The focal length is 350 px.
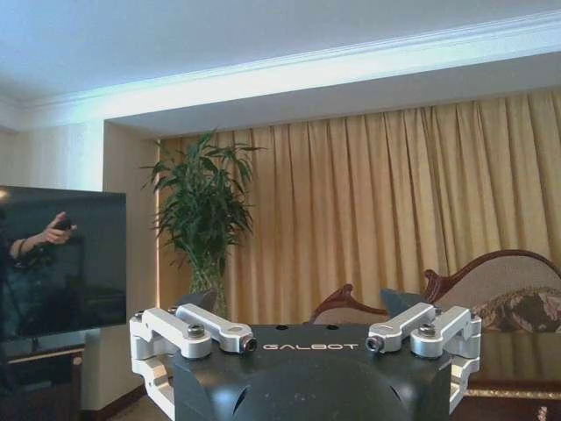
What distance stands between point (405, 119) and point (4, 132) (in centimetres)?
340.2

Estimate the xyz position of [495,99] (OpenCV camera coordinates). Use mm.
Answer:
(1813, -976, 2910)

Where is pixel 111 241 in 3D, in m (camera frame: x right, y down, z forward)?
(-1.219, 0.194, 2.454)

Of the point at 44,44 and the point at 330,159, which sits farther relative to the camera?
the point at 330,159

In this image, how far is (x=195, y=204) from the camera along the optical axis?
2.446 metres

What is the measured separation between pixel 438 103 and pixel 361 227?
123.6 centimetres

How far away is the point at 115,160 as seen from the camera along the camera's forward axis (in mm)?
2820

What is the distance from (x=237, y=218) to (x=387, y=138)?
1485 mm

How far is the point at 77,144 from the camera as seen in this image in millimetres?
2754

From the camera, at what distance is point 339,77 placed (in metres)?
2.359

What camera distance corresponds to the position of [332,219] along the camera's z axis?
10.014 feet

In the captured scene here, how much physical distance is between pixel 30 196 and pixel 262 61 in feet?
5.893

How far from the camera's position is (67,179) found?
2735mm

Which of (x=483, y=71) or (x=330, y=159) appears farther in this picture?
(x=330, y=159)

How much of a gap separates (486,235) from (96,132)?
3.247m

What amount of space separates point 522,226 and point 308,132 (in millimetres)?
1959

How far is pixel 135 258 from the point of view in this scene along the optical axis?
117.08 inches

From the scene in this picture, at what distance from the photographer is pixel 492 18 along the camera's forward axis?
2.113 m

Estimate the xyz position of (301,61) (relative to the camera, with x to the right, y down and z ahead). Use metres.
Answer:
(0.132, -1.073, 2.419)

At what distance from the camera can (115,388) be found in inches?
102.78
